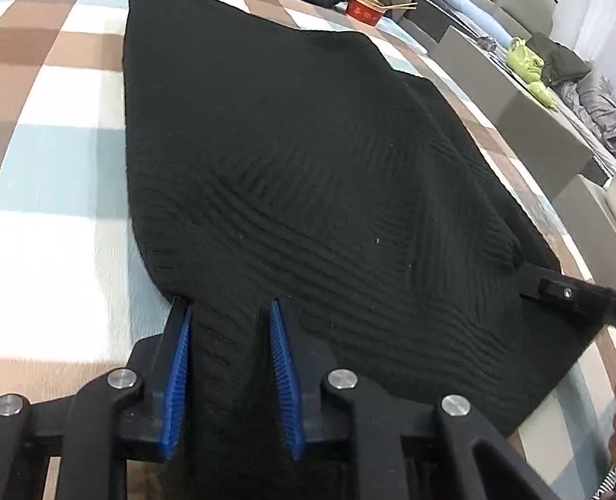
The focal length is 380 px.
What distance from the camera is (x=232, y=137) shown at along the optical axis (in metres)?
0.18

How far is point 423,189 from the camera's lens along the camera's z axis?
0.697ft

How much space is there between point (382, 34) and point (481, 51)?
1.276 ft

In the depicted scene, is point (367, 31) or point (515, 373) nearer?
point (515, 373)

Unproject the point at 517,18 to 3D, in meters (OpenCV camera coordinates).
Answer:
(1.881, -1.780, 2.295)

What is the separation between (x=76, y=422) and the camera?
0.06 m

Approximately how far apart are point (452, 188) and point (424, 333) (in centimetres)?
11.4

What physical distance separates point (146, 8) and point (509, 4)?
3178 mm

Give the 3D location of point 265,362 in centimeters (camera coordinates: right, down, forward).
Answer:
(-1.3, 3.8, 12.0)

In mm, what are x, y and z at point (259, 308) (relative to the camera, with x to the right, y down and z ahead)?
(-17, 21, 132)

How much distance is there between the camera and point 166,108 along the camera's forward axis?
0.562 ft

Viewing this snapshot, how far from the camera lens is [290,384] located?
8.5 cm

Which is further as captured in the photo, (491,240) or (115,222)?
(491,240)

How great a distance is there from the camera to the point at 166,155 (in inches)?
6.06

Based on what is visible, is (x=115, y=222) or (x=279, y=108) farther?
(x=279, y=108)

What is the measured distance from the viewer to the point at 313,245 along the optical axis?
160 mm

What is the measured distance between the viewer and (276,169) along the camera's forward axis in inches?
6.97

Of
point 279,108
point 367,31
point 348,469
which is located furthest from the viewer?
point 367,31

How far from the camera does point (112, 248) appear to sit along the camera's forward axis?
0.411 ft

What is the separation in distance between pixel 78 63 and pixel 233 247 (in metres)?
0.16

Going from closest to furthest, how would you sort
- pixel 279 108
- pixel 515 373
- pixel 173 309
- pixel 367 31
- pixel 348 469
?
1. pixel 348 469
2. pixel 173 309
3. pixel 515 373
4. pixel 279 108
5. pixel 367 31

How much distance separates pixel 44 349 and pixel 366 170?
0.600ft

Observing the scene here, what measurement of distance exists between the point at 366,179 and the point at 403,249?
4.7 centimetres
